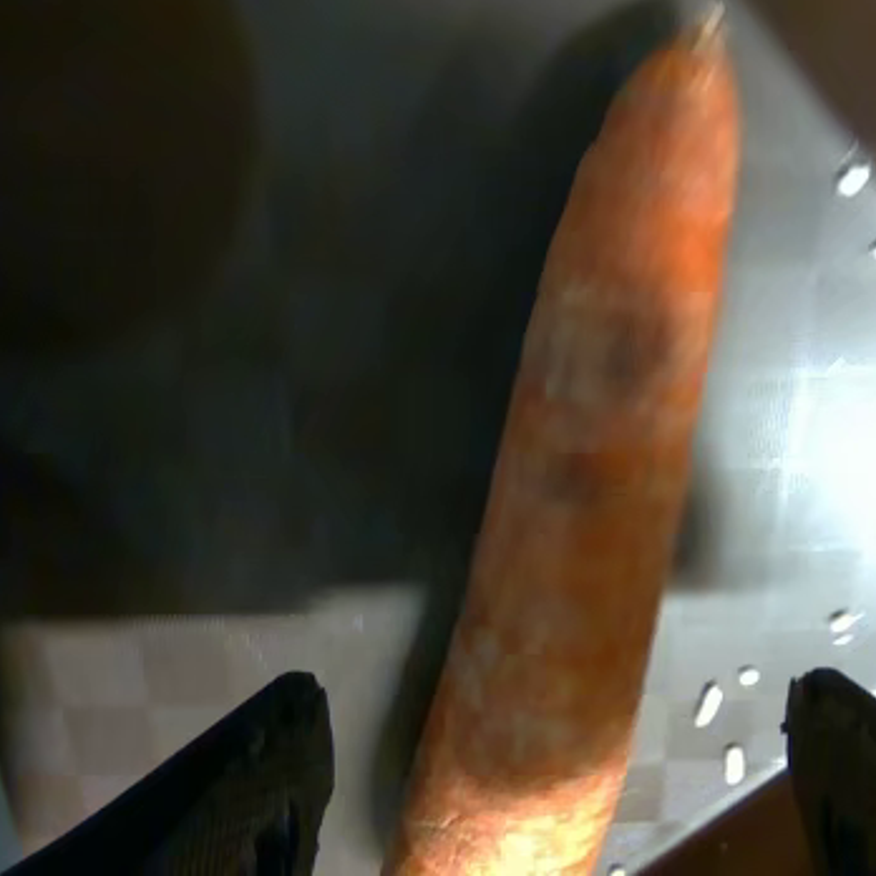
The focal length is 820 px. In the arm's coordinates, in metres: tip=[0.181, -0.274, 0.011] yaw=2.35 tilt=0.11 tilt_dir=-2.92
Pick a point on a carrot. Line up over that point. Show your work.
Carrot: pixel (522, 763)
Going straight down, the gripper lands at: (543, 713)
Gap right in the picture ≈ -0.002 m
Gap up in the picture ≈ -0.002 m
Picture right, in the arm's axes = (cos(yaw), sin(yaw)) = (cos(2.35), sin(2.35)) = (-0.703, 0.711)
Picture up, in the arm's axes = (-sin(yaw), cos(yaw)) = (-0.711, -0.703)
Move = gap right × picture right + gap up × picture up = -0.002 × (-0.703, 0.711) + (-0.002) × (-0.711, -0.703) = (0.003, 0.000) m
New position = tip + move = (0.181, -0.274) + (0.003, 0.000) = (0.184, -0.274) m
Length of the move = √(0.003² + 0.000²) = 0.003 m
Lined up to begin with (within 0.02 m)? 0.003 < 0.02, so yes
